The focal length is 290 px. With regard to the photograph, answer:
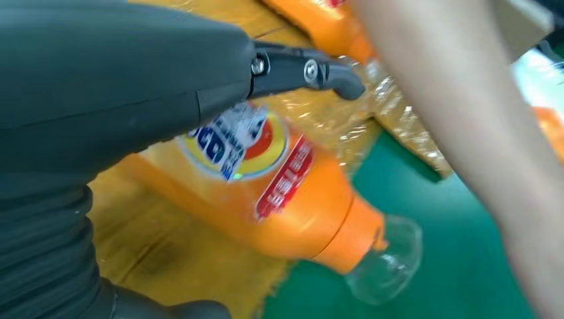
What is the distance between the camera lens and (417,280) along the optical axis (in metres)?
0.234

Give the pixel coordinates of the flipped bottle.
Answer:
(279, 193)
